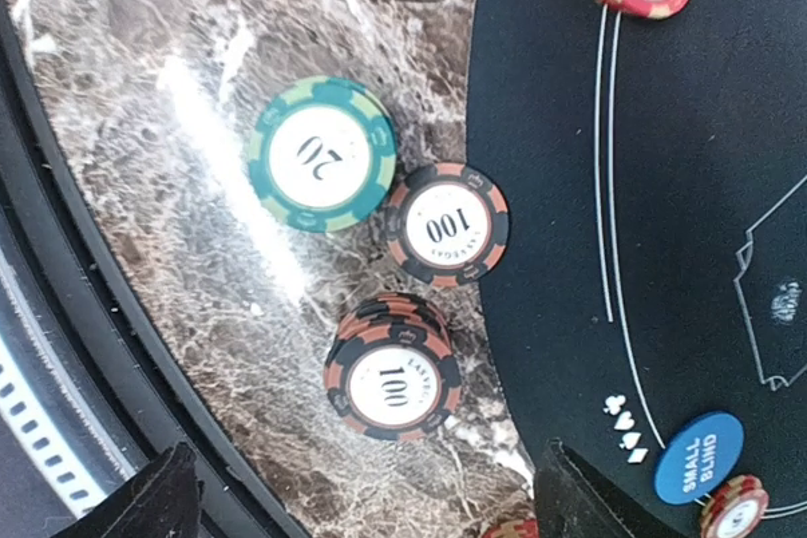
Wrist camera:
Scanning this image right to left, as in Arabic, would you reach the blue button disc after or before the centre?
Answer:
Before.
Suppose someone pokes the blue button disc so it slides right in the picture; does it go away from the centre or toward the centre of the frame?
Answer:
Away from the centre.
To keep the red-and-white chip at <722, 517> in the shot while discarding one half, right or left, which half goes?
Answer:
Left.
